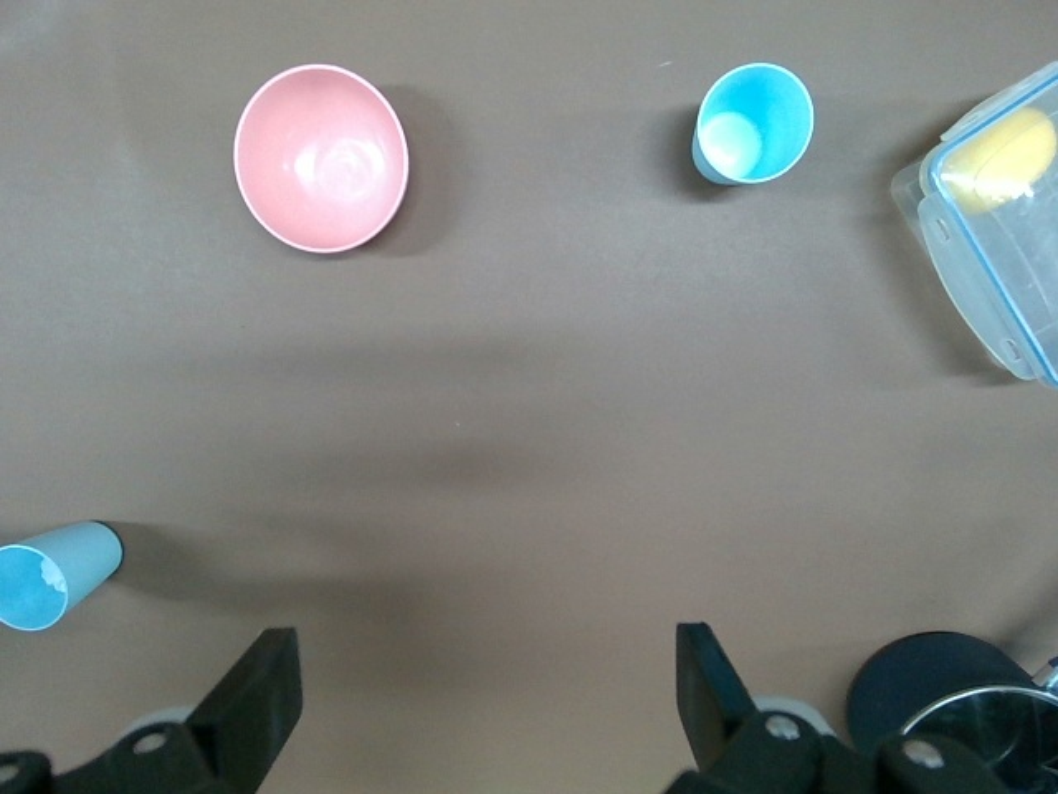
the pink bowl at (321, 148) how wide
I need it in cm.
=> 13.2 cm
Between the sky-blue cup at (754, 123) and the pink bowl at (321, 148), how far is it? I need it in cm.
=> 34.0 cm
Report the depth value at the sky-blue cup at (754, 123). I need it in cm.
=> 48.8 cm
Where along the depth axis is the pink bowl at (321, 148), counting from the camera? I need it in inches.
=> 20.0 in
